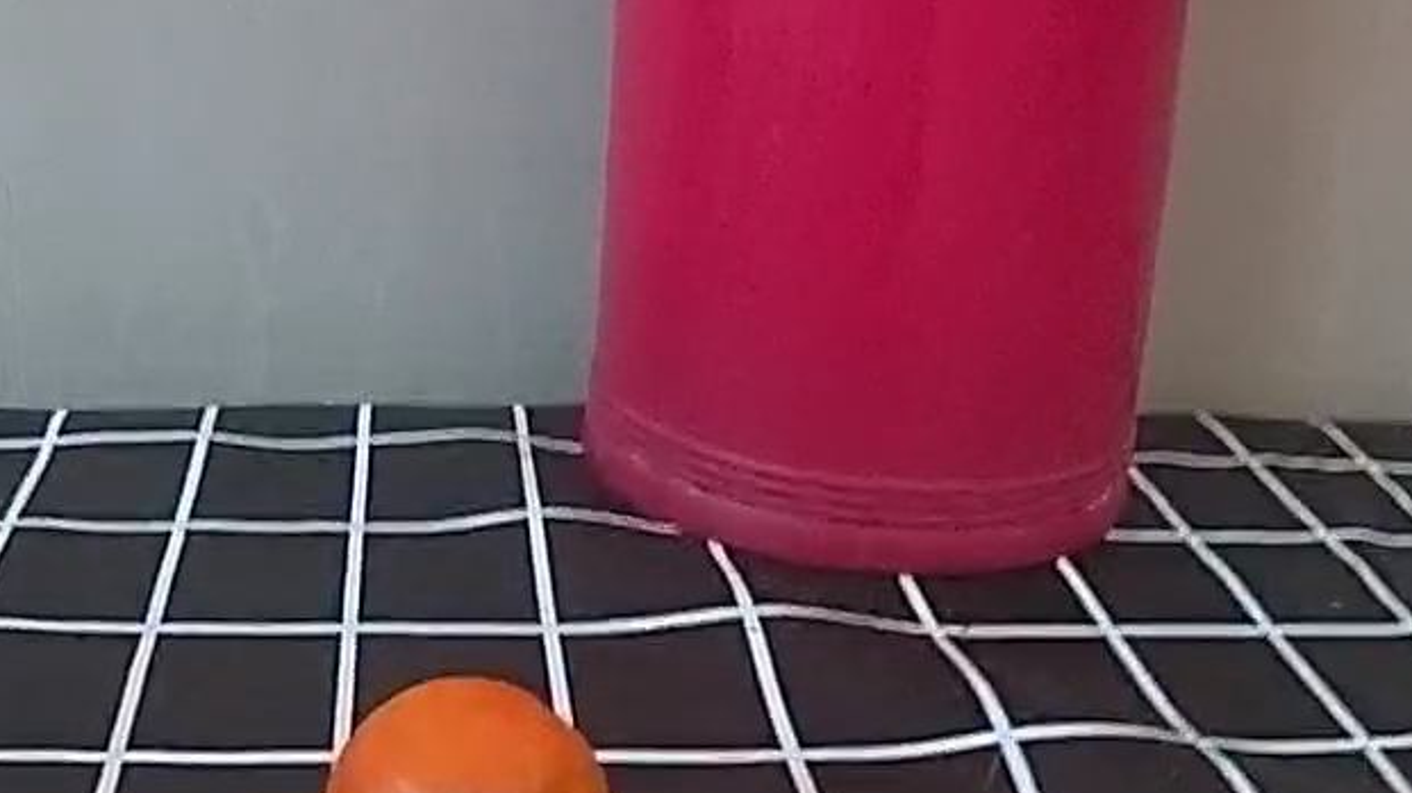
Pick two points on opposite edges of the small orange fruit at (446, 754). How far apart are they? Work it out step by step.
Real span ≈ 3.4 cm
Edge pixels: (347, 745), (600, 770)
Span in pixels = √((600 - 347)² + (770 - 745)²) = 254 px
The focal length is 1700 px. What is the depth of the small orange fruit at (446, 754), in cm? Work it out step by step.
Depth = focal length · real span / span in pixels = 1700 · 3.4 / 254 = 22.8 cm
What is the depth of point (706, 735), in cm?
29.3
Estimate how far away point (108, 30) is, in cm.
41.5
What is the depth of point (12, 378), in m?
0.452
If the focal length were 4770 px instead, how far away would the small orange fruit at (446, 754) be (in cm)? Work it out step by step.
Depth = focal length · real span / span in pixels = 4770 · 3.4 / 254 = 63.9 cm
